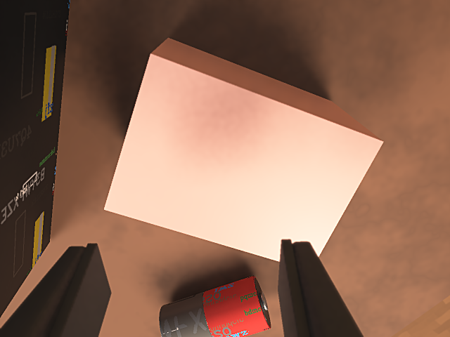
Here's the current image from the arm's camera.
How big is the sideways gap from the hand to the battery, and which way? Answer: With respect to the gripper tips, the lateral displacement of the battery is 0.5 cm to the right.
Along the approach axis only, how far from the fingertips to the battery? Answer: The approach depth from the fingertips to the battery is about 5.1 cm.
In this wrist-cam shot, is the block at x=236, y=155 on the left or the right side of the fingers? Answer: In the photo, the block at x=236, y=155 is found to the right of the gripper.
How far away from the fingertips is the point at x=375, y=295? Answer: The straight-line distance between the gripper tips and the point at x=375, y=295 is 15.5 cm.
I need to center on the point at x=14, y=309. Shift left or right? Answer: Relative to the end effector, the point at x=14, y=309 falls on the left.
With 2 cm more along my pointing direction, would I still be short of the block at x=236, y=155? Return a boolean. Answer: True
Which way, and how far, should the hand shift sideways to be centered on the point at x=443, y=133? Answer: The TCP must translate sideways to align with the point at x=443, y=133, by 10.6 cm to the right.
